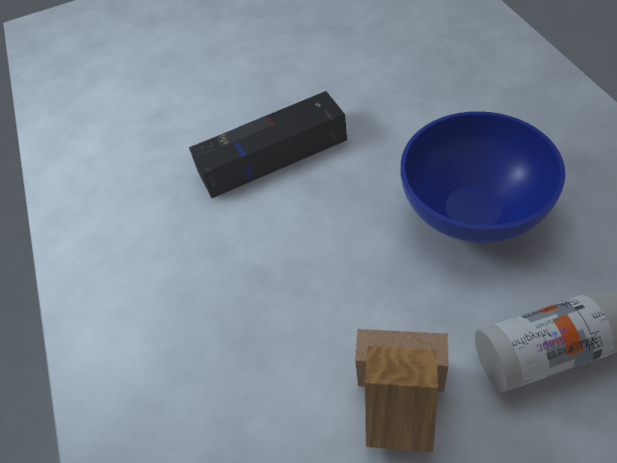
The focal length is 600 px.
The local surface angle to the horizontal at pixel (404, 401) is 70°.
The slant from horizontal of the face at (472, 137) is 63°.
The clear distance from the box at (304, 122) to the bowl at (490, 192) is 10.4 centimeters.
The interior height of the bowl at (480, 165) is 6.7 centimeters.
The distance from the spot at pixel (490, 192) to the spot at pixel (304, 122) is 23.4 centimeters.
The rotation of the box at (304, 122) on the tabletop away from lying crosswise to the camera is 26°.
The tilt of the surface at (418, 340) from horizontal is 0°.
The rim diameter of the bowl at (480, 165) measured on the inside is 15.6 centimeters.
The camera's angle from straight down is 37°.
